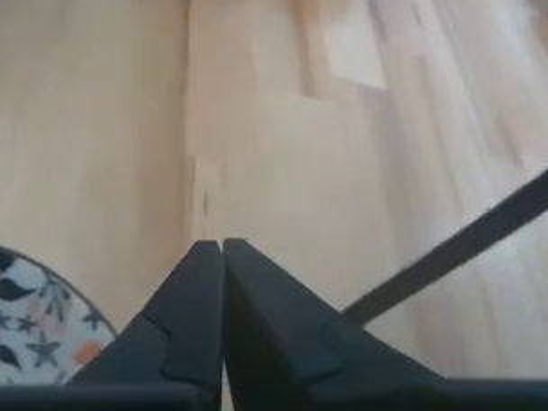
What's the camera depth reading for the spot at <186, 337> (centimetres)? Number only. 6.8
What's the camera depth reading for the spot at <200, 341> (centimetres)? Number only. 6.8
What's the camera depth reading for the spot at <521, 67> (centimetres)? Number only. 48.7
